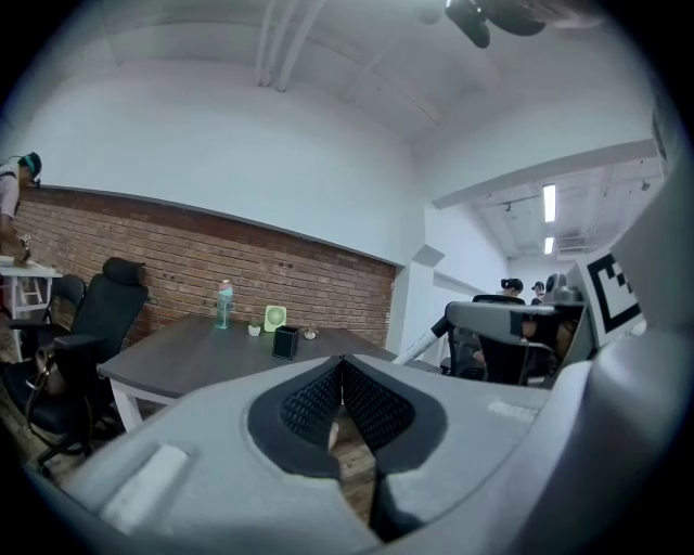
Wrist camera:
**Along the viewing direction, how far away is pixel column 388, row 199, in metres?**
1.53 meters.

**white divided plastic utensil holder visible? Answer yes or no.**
No

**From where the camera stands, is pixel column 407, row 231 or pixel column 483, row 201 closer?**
That's pixel column 407, row 231.

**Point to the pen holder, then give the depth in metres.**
column 284, row 341, 0.64 meters

